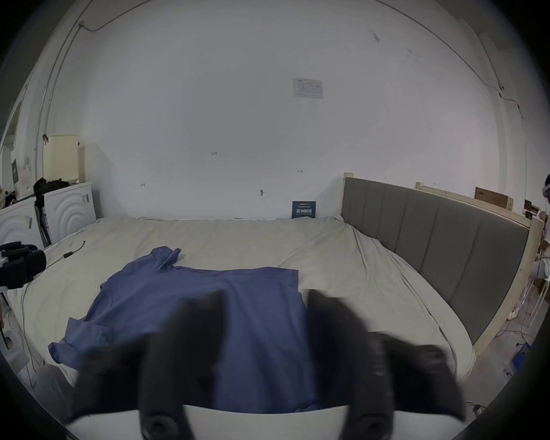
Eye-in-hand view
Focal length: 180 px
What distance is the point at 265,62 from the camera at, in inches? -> About 36.9 inches.
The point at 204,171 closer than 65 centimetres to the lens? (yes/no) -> no
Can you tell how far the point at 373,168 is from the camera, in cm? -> The depth is 122.5 centimetres.
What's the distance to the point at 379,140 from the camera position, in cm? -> 115.9 centimetres or so.
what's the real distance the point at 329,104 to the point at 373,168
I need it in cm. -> Approximately 60.1 centimetres.
